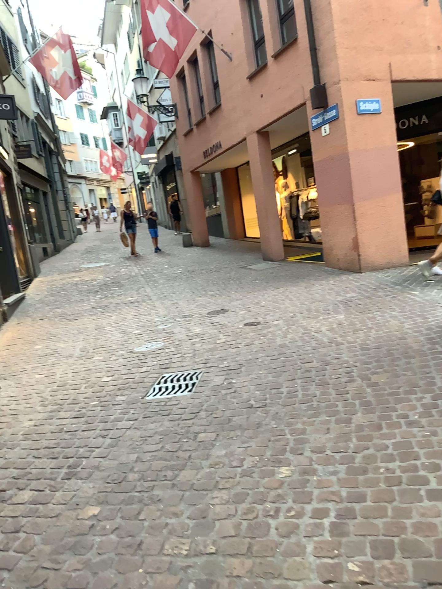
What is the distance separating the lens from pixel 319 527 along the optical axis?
6.34 feet

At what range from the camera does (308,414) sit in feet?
9.63

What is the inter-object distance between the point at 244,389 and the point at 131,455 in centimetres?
102

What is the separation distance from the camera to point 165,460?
266 centimetres

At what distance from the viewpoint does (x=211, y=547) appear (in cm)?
193

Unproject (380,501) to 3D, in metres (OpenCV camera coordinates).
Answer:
(0.66, 0.88, 2.02)

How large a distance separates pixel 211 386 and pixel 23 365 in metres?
2.21

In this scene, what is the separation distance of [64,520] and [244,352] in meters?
2.36

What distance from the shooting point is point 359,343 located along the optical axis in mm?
4141

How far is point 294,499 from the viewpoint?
2129 mm

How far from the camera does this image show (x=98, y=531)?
2.16m

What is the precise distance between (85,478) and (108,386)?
4.60 feet

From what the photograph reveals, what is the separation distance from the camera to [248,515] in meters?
2.08

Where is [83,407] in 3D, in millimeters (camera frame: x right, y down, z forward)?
(-1009, 878, 3611)

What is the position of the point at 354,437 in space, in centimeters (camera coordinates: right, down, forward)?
(70, 78, 257)

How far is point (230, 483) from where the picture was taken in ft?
7.65

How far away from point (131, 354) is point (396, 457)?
3021 millimetres
